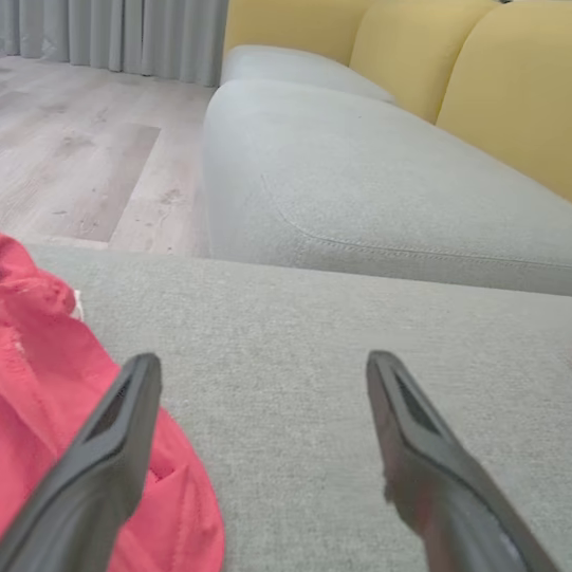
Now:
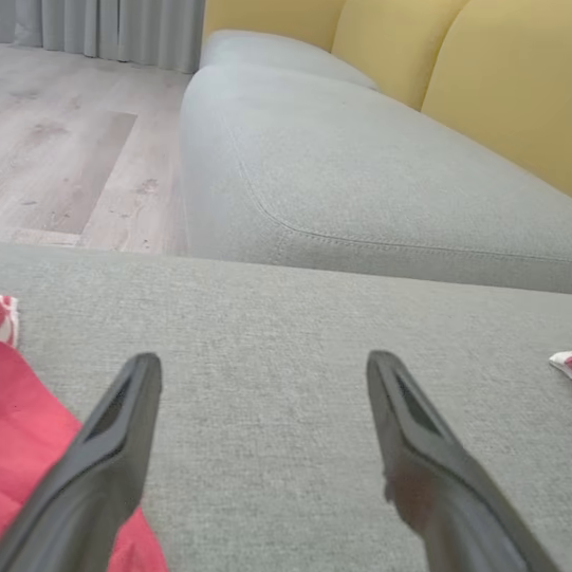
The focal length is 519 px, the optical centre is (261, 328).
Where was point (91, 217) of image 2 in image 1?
[118, 225]
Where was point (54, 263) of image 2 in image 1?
[104, 263]
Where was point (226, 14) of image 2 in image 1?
[247, 29]
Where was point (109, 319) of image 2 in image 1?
[155, 309]
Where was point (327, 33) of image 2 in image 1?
[345, 47]
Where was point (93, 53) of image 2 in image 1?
[117, 67]
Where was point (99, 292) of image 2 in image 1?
[145, 287]
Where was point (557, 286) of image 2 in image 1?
[560, 290]
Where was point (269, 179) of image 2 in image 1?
[288, 190]
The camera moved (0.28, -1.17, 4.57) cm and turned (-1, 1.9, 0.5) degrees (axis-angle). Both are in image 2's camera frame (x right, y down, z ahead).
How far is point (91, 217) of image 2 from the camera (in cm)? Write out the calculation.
Same point in image 1: (118, 225)
Lens distortion: small
Corrected for the turn = (118, 225) rotated by (1, -1.9, -0.5) degrees = (98, 216)
Shift in x = 98 − 91 = 7 px, too small to triangulate
Estimated depth ≈ 122.6 cm
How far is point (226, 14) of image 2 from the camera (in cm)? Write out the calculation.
Same point in image 1: (247, 29)
Lens distortion: small
Corrected for the turn = (247, 29) rotated by (1, -1.9, -0.5) degrees = (227, 17)
Shift in y = 17 − 14 = 3 px, too small to triangulate
Estimated depth ≈ 247.3 cm
